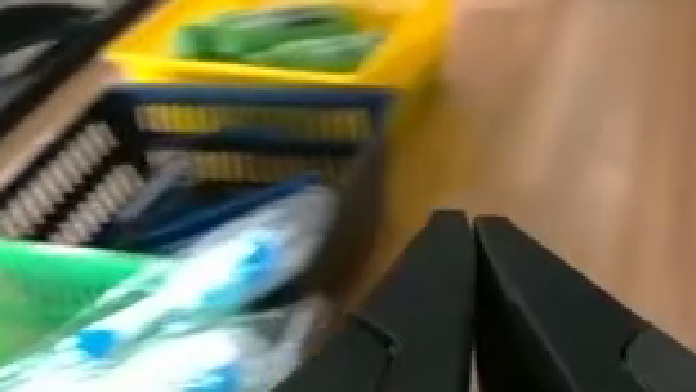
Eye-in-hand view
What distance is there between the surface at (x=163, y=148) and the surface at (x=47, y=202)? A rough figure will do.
Looks like 61 millimetres.

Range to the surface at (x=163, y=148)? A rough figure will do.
Its depth is about 403 millimetres.

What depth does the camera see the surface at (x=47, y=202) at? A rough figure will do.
Its depth is about 367 millimetres.

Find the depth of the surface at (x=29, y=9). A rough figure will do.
It's 546 millimetres away.

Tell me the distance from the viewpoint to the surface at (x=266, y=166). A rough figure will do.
Depth: 383 millimetres.

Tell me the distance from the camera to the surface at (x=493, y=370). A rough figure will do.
It's roughly 89 millimetres from the lens.

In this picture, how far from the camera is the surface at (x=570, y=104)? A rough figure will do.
It's roughly 403 millimetres from the lens.

